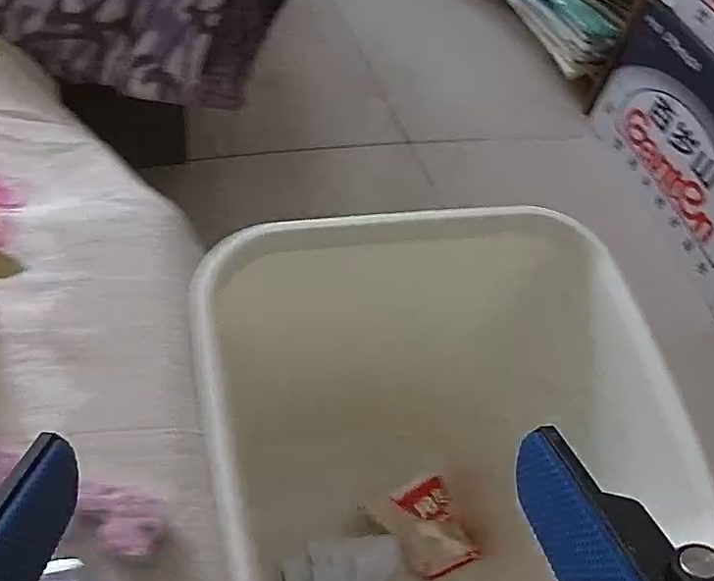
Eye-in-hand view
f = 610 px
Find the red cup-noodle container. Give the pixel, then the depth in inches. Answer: No red cup-noodle container visible.
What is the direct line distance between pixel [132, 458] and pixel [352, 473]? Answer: Roughly 10.9 in.
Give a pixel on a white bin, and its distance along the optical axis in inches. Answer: [652, 355], 11.2 in
